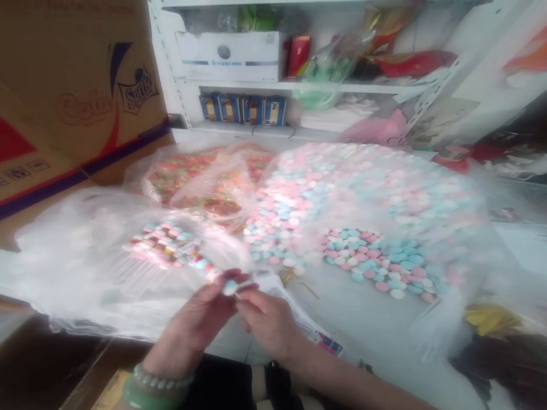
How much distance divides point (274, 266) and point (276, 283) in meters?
0.05

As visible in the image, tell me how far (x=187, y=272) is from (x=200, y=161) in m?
0.47

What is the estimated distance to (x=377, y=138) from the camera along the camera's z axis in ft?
2.65

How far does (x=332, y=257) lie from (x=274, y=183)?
12.04 inches

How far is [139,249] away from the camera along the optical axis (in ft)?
1.28

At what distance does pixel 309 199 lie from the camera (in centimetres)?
47.0

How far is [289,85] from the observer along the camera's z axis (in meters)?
0.87

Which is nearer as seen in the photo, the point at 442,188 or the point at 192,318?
the point at 192,318

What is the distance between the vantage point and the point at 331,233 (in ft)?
1.57

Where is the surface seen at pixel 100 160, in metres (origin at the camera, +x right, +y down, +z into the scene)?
(-0.505, -0.171, 0.482)

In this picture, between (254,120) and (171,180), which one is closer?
(171,180)

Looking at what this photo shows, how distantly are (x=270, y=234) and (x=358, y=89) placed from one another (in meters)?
0.92

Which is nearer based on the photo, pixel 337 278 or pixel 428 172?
pixel 337 278

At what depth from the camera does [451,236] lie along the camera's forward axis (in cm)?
45.9

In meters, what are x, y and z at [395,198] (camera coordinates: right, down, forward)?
(0.297, -0.022, 0.479)

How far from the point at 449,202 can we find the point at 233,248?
540mm

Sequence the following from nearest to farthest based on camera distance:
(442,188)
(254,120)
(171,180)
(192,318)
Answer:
1. (192,318)
2. (442,188)
3. (171,180)
4. (254,120)

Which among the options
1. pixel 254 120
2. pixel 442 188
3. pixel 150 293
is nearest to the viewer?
pixel 150 293

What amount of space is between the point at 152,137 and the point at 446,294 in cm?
105.4

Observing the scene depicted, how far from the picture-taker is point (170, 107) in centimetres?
131.2

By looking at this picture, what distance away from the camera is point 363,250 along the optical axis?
1.570 feet

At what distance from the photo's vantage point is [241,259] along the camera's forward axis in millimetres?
443

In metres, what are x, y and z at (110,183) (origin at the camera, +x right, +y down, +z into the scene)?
(-0.533, -0.095, 0.544)
